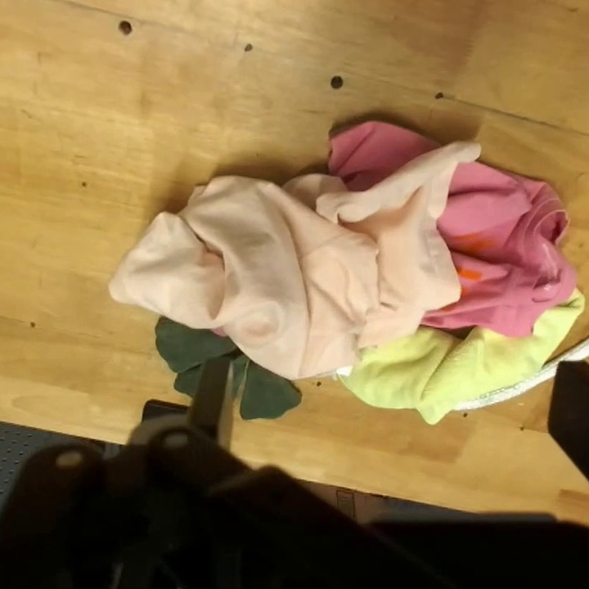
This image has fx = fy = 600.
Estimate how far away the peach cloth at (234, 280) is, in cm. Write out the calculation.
True size ~ 25.5 cm
Edge pixels: (115, 298), (448, 250)
Apparent size = sqrt((448 - 115)**2 + (298 - 250)**2) = 336 px
Distance = focal length * true size / apparent size = 600 * 25.5 / 336 = 45.5 cm
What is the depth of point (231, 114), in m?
0.466
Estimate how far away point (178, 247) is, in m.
0.439
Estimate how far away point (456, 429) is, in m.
0.647
